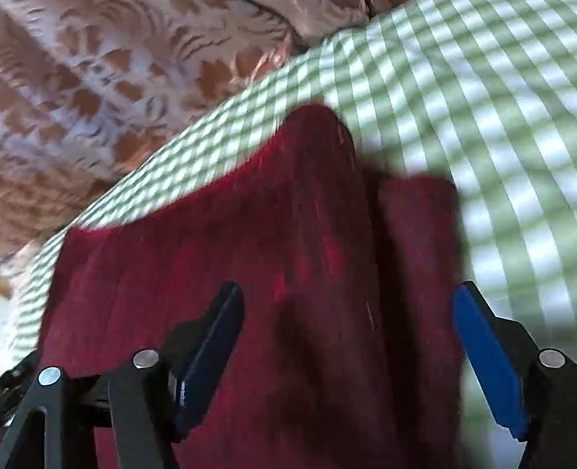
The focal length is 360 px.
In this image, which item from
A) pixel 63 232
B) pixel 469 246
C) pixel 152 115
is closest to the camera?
pixel 469 246

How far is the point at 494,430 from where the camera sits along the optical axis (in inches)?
4.54

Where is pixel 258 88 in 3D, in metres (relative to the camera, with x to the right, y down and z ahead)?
(-0.038, -0.164, 0.386)

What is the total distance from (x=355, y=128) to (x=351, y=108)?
0.02 m

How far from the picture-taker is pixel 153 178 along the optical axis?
45.3 centimetres

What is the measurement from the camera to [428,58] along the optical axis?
22.8 centimetres

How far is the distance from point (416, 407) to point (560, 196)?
0.12 metres

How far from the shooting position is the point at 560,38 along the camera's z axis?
0.552ft

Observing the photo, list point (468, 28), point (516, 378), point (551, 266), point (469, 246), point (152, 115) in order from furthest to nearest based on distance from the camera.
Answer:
point (152, 115) → point (468, 28) → point (469, 246) → point (551, 266) → point (516, 378)

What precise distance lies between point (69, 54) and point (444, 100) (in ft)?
1.48

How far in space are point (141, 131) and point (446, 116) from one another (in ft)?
1.58

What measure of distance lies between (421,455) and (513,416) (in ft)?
0.27

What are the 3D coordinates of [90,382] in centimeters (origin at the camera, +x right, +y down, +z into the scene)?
(-5.4, 4.0, 8.1)

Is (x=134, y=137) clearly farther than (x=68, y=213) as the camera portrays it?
No

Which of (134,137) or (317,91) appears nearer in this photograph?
(317,91)

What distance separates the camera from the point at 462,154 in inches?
7.36

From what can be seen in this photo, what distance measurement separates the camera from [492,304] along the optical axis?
0.14m

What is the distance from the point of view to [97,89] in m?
0.44

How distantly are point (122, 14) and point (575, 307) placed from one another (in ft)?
1.64

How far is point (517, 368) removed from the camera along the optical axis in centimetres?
6.8

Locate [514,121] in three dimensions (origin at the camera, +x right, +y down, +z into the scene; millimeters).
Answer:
(128, -63, 169)

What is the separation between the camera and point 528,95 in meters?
0.17

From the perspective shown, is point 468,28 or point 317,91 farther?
point 317,91
